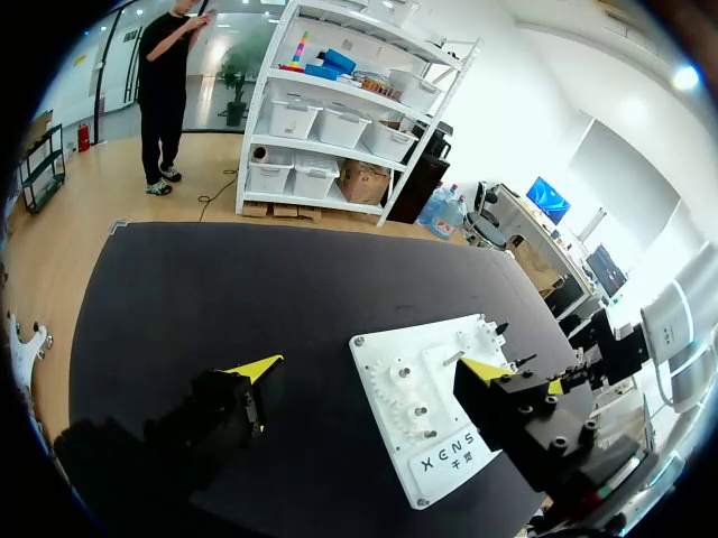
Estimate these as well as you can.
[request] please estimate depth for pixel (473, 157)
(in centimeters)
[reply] 222.8 centimeters
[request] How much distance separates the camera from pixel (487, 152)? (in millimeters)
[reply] 2199 millimeters
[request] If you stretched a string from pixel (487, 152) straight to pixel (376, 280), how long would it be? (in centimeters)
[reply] 263.0 centimeters
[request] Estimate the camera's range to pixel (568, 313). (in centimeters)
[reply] 171.5 centimeters
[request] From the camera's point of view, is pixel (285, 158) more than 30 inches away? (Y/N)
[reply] Y
